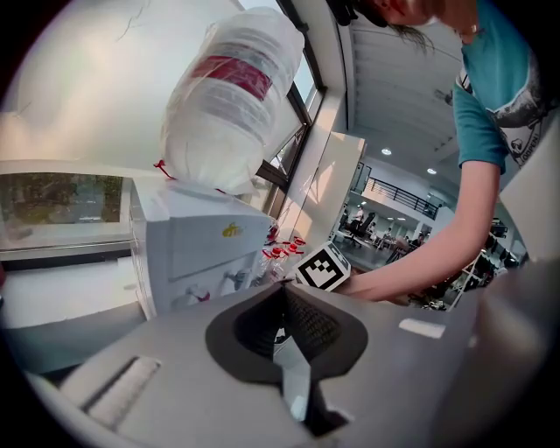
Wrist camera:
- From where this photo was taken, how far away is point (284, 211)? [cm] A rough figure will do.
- 160 cm
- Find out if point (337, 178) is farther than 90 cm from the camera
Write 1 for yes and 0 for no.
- 1
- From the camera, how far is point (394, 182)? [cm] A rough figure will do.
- 448 cm
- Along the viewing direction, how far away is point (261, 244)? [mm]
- 370 mm
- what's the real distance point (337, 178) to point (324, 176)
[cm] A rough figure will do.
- 15 cm
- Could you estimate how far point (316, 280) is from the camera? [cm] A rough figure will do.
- 19 cm
